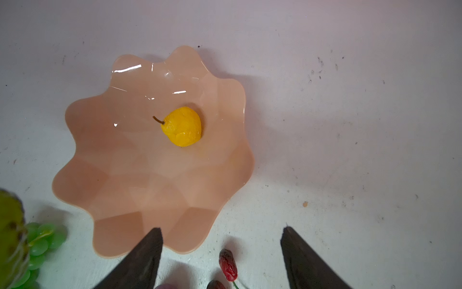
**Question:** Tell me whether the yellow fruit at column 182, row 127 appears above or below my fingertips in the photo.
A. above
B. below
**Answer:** A

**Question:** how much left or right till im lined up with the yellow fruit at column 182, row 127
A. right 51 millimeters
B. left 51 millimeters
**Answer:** B

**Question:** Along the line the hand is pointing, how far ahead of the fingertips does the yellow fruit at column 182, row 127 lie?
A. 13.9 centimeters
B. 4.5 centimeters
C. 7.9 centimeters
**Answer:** A

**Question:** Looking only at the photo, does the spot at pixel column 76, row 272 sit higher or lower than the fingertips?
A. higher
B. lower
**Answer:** B

